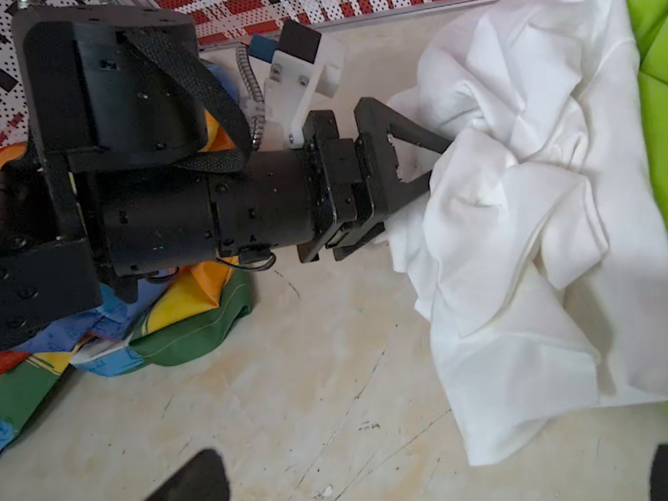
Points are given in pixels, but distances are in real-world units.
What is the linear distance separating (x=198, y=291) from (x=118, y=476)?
0.149 metres

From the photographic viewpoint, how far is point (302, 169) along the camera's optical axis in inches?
10.88

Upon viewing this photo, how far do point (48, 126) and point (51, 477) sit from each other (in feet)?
1.245

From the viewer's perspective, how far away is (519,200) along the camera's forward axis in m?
0.226

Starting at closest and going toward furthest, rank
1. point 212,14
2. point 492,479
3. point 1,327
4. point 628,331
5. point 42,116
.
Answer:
point 628,331, point 42,116, point 1,327, point 492,479, point 212,14

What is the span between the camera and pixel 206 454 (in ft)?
0.352

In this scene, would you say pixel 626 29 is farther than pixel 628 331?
Yes

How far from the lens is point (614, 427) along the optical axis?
0.243 m

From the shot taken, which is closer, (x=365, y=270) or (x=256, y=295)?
(x=365, y=270)

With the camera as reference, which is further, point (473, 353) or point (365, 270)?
point (365, 270)

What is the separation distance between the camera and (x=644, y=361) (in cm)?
18.7

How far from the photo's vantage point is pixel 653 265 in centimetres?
18.9

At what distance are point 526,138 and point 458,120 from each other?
2.17 inches

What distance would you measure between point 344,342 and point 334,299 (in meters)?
0.040

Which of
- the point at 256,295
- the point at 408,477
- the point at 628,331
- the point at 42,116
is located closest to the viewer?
the point at 628,331

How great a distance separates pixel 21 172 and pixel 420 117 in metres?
0.217

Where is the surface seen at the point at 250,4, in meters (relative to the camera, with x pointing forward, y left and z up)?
(0.716, 0.118, 0.348)

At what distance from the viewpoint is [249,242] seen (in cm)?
27.5

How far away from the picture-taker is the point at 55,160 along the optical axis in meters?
0.225

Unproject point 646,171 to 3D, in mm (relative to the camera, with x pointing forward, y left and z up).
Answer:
(195, -151, 35)

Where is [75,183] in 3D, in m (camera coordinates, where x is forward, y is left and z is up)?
(0.244, 0.114, 0.030)

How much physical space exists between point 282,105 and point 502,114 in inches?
5.42

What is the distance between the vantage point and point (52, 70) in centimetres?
20.9
